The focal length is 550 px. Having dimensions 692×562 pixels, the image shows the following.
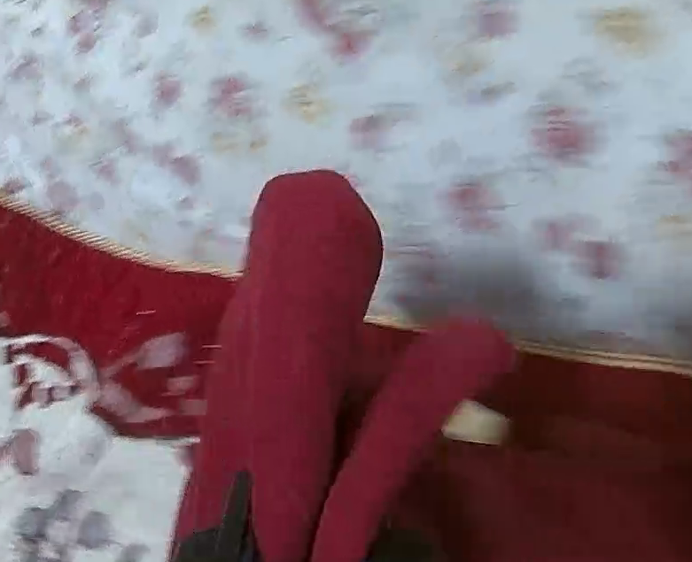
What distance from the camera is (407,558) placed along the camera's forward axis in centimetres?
8.6

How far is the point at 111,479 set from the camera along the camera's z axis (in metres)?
0.29

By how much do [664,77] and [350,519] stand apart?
0.21 m

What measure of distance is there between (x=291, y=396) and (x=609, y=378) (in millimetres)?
208

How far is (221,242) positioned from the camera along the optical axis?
1.233 feet

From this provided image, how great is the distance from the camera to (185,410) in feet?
1.03

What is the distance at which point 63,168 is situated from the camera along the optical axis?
1.447ft

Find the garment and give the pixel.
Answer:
[618,533]

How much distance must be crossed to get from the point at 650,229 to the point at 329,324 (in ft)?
0.59

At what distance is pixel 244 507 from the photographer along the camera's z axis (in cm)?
9.4

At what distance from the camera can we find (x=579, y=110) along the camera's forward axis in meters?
0.22

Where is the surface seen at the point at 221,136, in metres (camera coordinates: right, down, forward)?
(-0.077, -0.093, 0.332)

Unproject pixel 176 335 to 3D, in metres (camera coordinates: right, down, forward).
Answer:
(-0.113, 0.036, 0.351)

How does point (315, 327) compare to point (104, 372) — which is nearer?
point (315, 327)

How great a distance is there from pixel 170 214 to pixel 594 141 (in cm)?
29.3

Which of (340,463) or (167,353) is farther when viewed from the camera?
(167,353)

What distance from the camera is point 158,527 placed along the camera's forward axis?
0.26 m

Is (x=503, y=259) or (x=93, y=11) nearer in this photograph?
(x=503, y=259)
